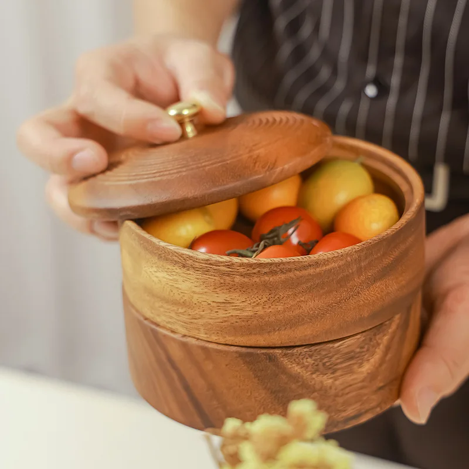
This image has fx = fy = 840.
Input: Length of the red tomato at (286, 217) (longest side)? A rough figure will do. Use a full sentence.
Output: From one end to the other, the red tomato at (286, 217) is roughly 3 centimeters.
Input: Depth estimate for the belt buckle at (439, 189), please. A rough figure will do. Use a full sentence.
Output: The distance between the camera and the belt buckle at (439, 189) comes out to 46 centimeters.
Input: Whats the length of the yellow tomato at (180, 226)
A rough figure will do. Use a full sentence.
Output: Taking its longest dimension, the yellow tomato at (180, 226) measures about 3 centimeters.
